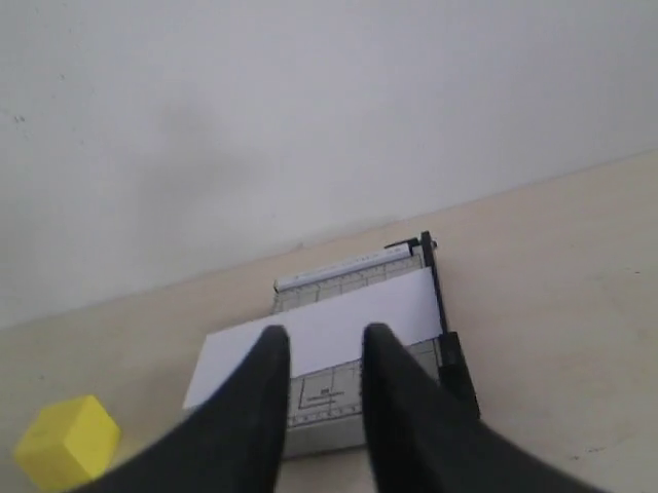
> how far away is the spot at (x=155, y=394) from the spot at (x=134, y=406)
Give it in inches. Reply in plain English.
The distance separating the spot at (x=134, y=406) and the spot at (x=155, y=394) is roughly 1 in.
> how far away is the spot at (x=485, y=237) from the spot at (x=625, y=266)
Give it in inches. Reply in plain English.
The distance separating the spot at (x=625, y=266) and the spot at (x=485, y=237) is roughly 6 in.
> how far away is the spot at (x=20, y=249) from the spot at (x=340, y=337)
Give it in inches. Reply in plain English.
The distance separating the spot at (x=340, y=337) and the spot at (x=20, y=249) is roughly 23 in.
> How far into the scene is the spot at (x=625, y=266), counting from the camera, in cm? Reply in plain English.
From where the picture was taken, the spot at (x=625, y=266) is about 47 cm away.
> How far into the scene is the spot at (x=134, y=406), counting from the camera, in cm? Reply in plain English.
The range from the camera to the spot at (x=134, y=406) is 57 cm.
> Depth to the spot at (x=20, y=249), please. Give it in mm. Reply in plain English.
The depth of the spot at (x=20, y=249) is 800 mm.
